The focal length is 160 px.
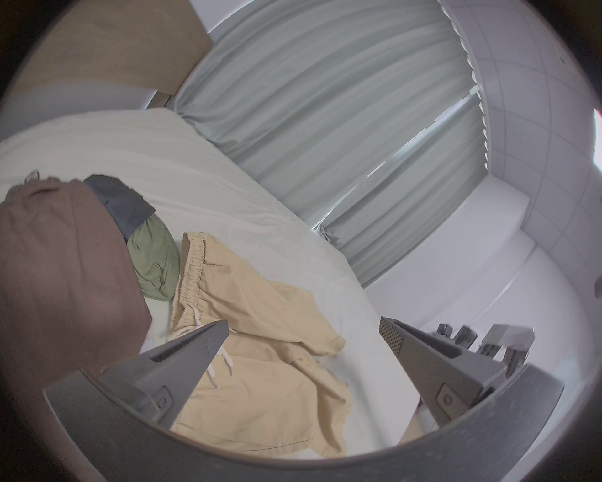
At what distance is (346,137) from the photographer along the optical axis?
102.0cm

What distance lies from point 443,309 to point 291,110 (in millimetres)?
2647

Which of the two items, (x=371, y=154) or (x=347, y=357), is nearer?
(x=347, y=357)

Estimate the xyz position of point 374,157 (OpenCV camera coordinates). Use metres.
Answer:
(0.590, -0.667, 1.149)

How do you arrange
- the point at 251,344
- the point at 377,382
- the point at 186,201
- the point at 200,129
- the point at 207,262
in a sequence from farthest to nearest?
the point at 200,129, the point at 377,382, the point at 186,201, the point at 251,344, the point at 207,262

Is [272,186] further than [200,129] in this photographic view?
Yes

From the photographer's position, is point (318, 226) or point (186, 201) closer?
point (186, 201)

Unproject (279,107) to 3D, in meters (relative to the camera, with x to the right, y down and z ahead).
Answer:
(-0.131, -0.819, 0.818)

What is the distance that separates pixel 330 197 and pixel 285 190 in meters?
0.377

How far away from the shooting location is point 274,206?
99.7 cm

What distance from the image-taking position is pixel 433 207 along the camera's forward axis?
62.60 inches

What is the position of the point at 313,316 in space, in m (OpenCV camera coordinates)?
(0.038, 0.242, 0.495)

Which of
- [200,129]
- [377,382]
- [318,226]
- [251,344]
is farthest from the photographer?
[318,226]

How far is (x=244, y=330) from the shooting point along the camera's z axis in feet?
0.770

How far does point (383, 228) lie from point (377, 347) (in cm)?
128.1

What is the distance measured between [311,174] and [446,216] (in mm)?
1968

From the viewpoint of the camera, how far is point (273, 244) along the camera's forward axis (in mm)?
633

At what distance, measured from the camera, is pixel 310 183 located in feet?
3.950

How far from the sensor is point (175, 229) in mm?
301

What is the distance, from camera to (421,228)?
5.728 feet

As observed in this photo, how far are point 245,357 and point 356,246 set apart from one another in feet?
5.556

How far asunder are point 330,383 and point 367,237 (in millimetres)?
1609

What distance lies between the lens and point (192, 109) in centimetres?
68.8
